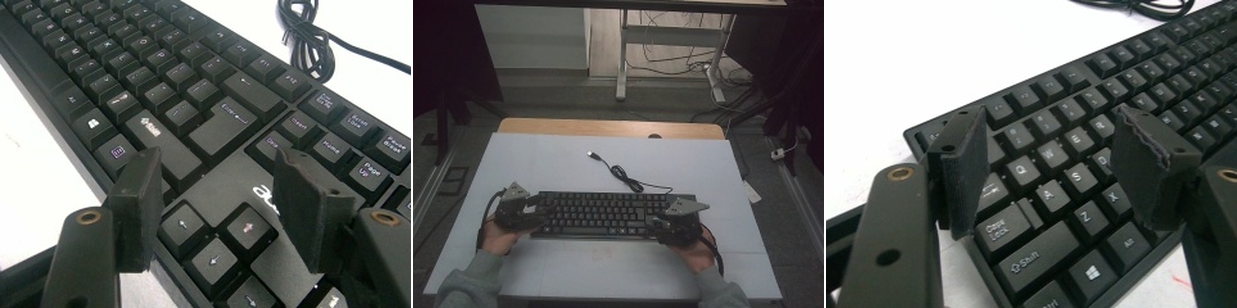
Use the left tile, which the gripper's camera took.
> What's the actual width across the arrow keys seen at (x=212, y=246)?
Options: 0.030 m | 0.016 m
0.016 m
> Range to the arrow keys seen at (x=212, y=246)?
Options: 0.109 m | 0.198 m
0.109 m
